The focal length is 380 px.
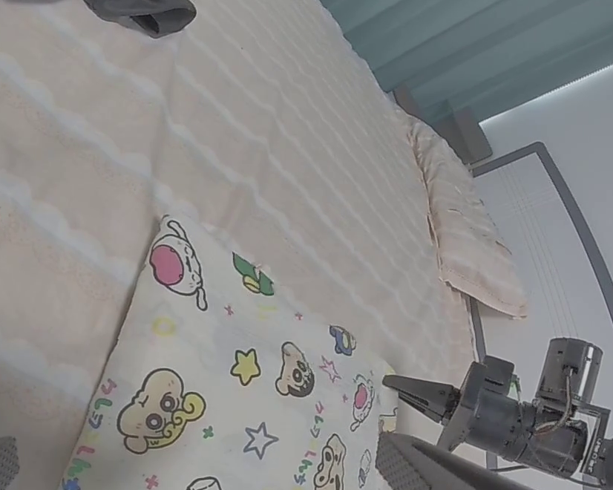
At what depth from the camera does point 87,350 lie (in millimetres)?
180

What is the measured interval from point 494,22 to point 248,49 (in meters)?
1.44

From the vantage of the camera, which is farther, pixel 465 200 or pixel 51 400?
pixel 465 200

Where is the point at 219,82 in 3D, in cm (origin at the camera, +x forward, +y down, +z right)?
(40.1, -18.1, -9.0)

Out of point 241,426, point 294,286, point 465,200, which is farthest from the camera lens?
point 465,200

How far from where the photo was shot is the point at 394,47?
5.141 feet

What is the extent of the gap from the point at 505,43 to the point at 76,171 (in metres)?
1.85

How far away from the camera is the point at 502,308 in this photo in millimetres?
1152

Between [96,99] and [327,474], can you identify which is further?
[327,474]

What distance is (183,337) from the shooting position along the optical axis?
0.20m

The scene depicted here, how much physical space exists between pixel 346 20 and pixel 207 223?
147.9cm

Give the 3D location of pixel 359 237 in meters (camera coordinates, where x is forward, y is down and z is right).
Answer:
(0.587, -0.012, 0.079)

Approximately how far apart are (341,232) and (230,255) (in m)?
0.29

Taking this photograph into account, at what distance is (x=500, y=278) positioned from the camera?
1.12 m

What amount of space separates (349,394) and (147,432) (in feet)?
0.60

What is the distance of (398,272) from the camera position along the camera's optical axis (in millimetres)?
690

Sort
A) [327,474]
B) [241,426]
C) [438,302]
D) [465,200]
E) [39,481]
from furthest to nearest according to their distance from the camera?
[465,200]
[438,302]
[327,474]
[241,426]
[39,481]

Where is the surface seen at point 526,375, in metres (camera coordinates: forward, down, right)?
(1.068, 0.365, 0.660)

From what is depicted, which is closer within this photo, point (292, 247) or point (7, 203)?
point (7, 203)

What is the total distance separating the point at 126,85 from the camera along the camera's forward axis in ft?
0.89

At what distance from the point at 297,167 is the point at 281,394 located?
314 mm

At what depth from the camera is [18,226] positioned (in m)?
0.17

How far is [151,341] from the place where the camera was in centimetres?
18.7
